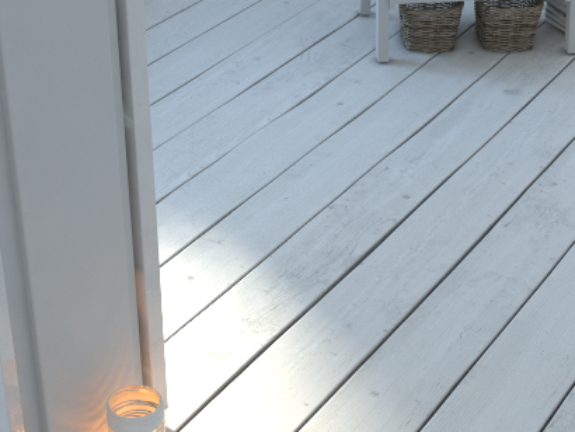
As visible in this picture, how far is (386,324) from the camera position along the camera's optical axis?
2.37 metres

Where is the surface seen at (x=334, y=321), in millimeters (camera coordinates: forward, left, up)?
(2379, -87, -201)

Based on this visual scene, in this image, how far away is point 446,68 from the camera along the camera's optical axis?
345 centimetres

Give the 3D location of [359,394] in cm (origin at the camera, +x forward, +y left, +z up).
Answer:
(218, -12, -31)

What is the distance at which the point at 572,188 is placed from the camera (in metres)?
2.85

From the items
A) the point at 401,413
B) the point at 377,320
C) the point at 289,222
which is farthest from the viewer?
the point at 289,222

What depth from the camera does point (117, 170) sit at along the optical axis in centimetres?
180

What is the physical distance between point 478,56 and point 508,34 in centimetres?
10

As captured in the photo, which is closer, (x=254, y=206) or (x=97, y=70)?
(x=97, y=70)

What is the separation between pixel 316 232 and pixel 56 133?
1.09 meters

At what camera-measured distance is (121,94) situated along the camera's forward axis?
1790mm

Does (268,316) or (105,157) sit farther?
(268,316)

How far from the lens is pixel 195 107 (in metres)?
3.25

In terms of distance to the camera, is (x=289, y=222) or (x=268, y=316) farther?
(x=289, y=222)

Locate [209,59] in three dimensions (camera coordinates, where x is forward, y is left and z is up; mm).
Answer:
(3531, 222, 444)

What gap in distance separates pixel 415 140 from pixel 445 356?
89cm

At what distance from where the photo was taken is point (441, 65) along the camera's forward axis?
3472mm

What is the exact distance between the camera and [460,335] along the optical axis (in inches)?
92.3

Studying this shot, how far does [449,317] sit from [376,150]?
0.71 m

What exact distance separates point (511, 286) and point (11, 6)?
1.31 metres

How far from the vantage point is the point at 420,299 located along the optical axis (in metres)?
2.45

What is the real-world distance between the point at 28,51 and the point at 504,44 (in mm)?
2190

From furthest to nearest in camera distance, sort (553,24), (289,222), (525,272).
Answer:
(553,24) > (289,222) > (525,272)
